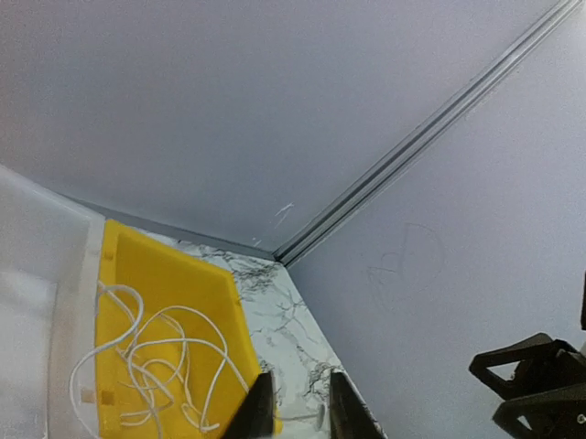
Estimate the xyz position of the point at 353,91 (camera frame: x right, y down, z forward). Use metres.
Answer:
(0.072, -0.175, 0.373)

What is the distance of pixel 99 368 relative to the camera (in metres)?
0.114

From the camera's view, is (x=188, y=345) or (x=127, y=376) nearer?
(x=127, y=376)

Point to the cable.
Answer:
[165,341]

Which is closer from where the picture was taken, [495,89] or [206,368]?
[206,368]

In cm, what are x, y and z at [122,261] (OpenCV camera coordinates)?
(-12.9, 2.6, 20.0)

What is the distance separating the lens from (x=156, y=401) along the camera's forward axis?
0.193 metres

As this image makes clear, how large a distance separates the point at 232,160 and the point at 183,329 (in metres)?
0.205

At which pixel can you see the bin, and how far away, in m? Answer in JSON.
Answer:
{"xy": [183, 279], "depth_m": 0.236}

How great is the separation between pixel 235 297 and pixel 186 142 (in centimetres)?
17.6

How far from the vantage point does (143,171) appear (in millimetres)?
306

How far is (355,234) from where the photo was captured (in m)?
0.563

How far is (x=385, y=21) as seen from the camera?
0.990 feet

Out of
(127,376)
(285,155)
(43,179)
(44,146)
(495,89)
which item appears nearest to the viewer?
(127,376)

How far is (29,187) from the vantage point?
0.458ft

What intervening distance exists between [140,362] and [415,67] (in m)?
0.483

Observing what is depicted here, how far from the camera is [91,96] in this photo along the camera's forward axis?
0.213 metres

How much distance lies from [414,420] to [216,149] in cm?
50.5

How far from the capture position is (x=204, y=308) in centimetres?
25.4
